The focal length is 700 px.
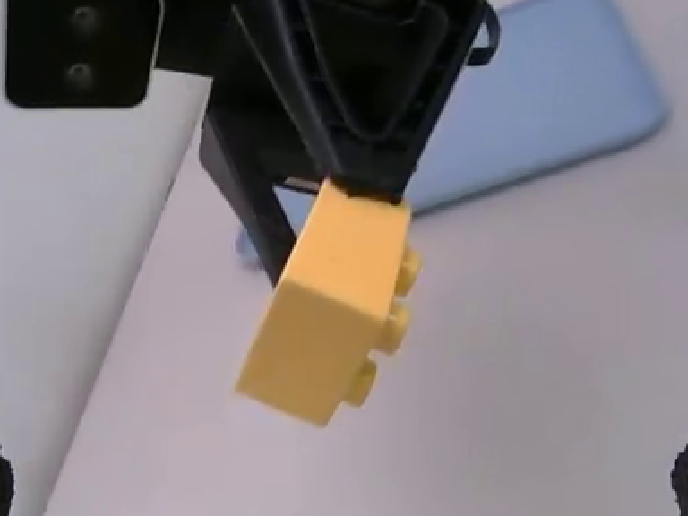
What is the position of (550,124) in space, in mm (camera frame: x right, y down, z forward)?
(168, -109, 563)

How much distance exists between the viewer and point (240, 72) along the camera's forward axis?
197 millimetres

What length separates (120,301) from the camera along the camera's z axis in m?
0.727

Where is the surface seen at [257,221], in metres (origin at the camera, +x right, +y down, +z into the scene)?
(-0.021, -0.009, 0.172)

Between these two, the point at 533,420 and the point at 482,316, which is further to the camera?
the point at 482,316

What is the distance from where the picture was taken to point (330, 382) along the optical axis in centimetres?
12.4

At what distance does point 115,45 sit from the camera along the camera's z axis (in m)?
0.185

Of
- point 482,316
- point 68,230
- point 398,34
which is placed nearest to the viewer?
point 398,34

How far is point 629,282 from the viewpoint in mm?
435

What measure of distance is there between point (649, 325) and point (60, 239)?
0.522 m

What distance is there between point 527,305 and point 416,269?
1.132 ft

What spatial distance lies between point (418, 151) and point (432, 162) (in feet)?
1.527

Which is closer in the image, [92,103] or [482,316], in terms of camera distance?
[92,103]

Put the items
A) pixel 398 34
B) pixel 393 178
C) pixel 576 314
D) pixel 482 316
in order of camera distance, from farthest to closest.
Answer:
pixel 482 316 → pixel 576 314 → pixel 398 34 → pixel 393 178

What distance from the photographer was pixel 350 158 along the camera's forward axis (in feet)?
0.451

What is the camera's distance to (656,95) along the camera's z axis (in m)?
0.526

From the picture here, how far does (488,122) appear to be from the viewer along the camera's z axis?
1.982 ft

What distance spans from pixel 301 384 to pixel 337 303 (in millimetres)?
20

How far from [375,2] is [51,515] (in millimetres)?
504

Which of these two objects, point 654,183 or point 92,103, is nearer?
point 92,103

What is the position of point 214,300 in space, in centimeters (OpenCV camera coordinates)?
(-11.7, 3.7, 63.3)

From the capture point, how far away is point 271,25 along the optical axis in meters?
0.156

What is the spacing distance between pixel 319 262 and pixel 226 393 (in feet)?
1.451
